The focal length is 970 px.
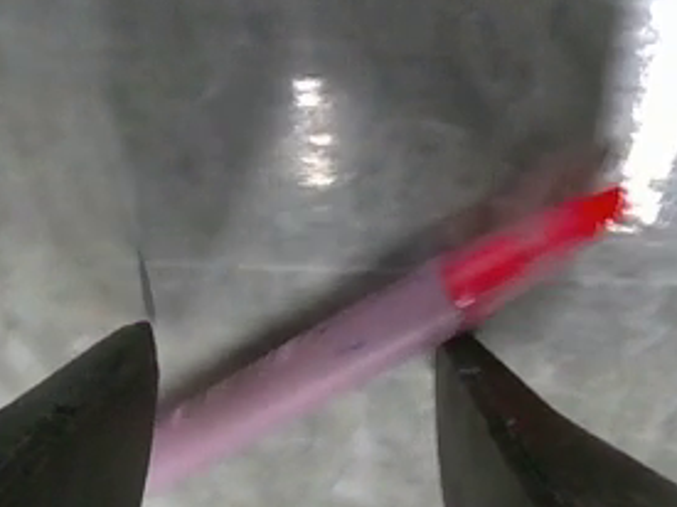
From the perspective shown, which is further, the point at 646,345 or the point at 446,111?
the point at 646,345

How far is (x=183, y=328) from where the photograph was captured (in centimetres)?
15.5

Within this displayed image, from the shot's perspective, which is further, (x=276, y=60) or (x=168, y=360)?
(x=168, y=360)

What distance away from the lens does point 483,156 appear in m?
0.12

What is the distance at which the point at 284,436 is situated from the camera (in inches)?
6.75

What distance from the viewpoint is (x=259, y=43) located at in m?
0.12

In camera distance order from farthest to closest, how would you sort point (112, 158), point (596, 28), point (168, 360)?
point (168, 360) > point (112, 158) > point (596, 28)

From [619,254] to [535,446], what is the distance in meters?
0.04

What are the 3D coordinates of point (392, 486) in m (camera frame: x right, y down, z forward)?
(0.010, 0.042, 0.177)

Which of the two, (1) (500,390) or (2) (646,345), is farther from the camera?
(2) (646,345)

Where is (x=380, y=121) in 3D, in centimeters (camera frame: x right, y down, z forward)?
(0.5, -1.7, 12.4)

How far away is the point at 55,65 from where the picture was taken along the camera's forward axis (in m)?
0.12

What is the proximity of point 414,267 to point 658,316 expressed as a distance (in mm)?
36

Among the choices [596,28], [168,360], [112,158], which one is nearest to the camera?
[596,28]

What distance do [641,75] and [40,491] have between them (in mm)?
81

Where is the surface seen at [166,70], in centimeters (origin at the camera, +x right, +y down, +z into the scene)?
(-2.2, -2.3, 12.2)

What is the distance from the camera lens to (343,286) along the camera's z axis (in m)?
0.14

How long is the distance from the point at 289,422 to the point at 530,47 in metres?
0.08

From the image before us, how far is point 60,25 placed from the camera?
0.12m

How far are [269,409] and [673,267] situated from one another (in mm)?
64

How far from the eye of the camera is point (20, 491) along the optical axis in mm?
86

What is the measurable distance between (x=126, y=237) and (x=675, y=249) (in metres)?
0.08

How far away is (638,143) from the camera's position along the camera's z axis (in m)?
0.12
